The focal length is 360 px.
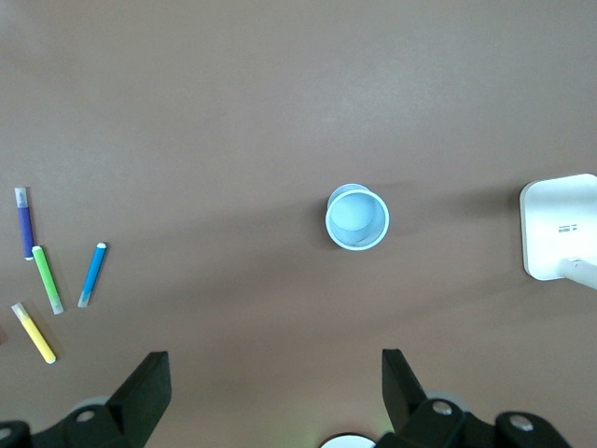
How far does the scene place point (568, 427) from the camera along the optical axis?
2.202 feet

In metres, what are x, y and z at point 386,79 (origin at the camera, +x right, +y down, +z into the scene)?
(0.136, -0.230, 0.567)

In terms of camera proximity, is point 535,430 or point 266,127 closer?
point 535,430

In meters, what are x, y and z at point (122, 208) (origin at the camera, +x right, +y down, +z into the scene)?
(-0.315, -0.030, 0.635)

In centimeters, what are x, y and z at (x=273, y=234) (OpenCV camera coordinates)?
(-4.7, 1.6, 62.9)

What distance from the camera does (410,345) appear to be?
2.154 feet

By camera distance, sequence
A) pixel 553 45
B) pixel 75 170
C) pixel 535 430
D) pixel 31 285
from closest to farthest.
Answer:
pixel 535 430
pixel 553 45
pixel 75 170
pixel 31 285

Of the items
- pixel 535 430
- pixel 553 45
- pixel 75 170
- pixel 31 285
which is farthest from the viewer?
pixel 31 285

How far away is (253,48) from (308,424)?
690mm

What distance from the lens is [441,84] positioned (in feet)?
1.849

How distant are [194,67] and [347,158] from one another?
0.944 ft

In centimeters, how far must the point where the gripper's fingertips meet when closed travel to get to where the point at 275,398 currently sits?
59.9

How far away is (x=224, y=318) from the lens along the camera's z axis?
66.7 centimetres

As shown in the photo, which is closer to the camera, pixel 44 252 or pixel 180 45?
pixel 180 45

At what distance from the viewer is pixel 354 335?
2.162ft

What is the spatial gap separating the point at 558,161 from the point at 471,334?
1.071 feet

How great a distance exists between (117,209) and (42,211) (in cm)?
14.0

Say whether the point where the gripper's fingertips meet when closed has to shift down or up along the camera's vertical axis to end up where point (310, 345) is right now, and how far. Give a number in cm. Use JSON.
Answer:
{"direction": "down", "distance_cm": 16.3}

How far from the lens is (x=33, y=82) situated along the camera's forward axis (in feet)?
1.965

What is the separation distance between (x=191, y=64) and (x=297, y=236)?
0.330m

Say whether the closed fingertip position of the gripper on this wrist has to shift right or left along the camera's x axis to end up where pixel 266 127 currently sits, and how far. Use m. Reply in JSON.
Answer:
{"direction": "left", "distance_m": 0.046}

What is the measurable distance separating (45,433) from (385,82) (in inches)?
22.97

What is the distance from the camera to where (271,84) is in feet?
1.898

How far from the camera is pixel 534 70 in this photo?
551mm

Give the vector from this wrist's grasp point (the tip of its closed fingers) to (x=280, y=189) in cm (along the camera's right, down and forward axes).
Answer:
(-2.4, -12.0, 44.9)

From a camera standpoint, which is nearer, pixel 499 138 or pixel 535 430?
pixel 535 430

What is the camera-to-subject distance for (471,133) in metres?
0.576
